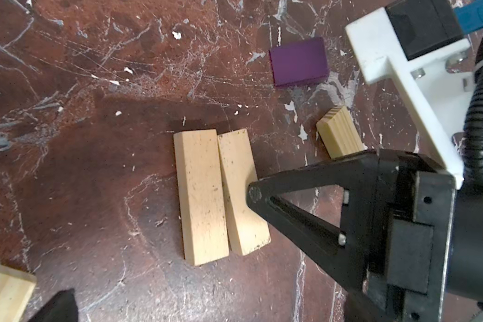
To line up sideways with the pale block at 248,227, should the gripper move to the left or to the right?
right

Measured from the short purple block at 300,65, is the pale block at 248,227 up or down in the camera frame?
down

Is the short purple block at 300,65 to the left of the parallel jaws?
Nope.

